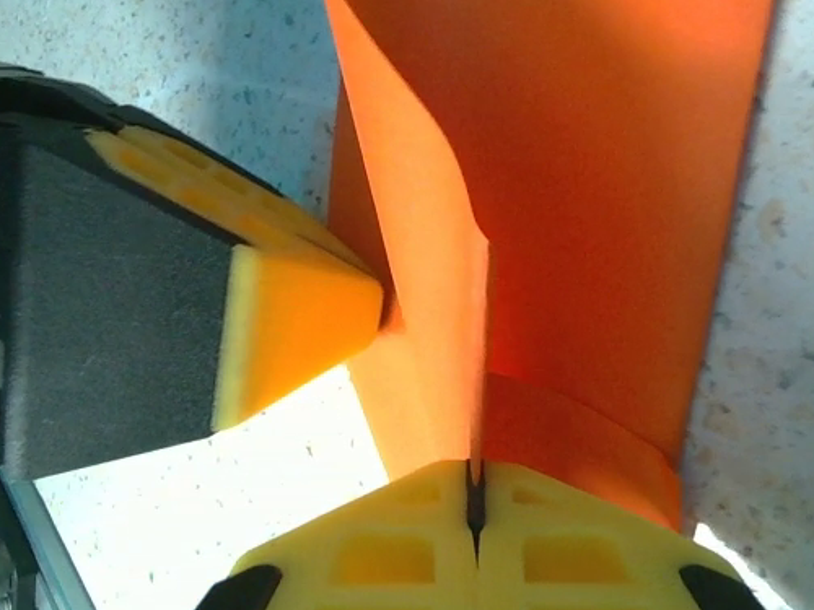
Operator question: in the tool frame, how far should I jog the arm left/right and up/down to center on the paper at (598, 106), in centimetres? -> 2.0 centimetres to the right / 4.9 centimetres up
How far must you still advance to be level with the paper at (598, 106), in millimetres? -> About 37 millimetres
